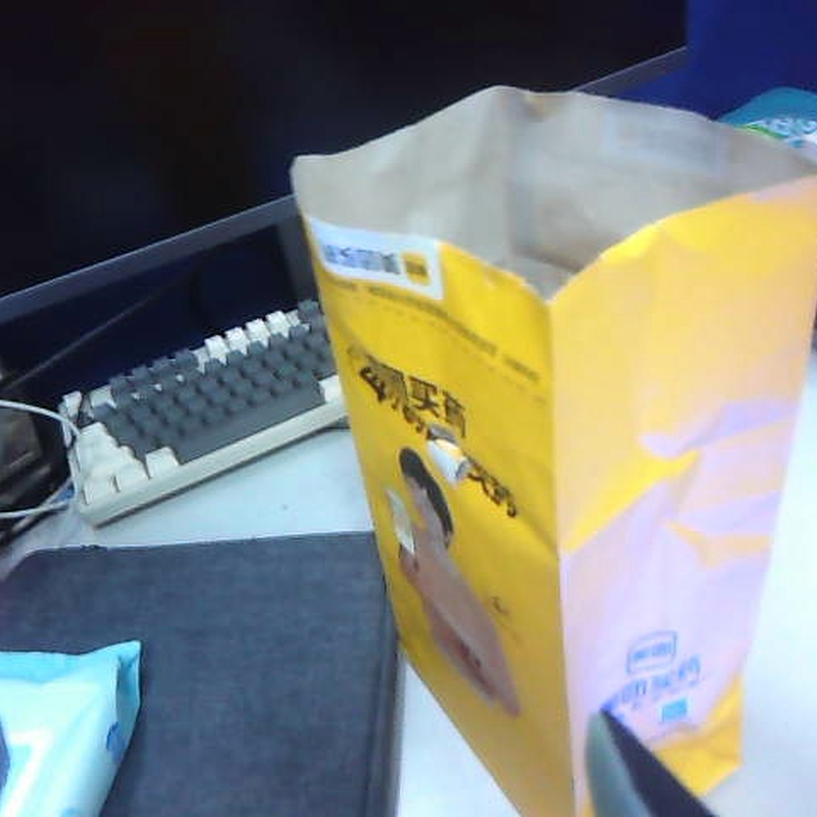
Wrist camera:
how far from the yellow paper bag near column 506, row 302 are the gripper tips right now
11.7 centimeters

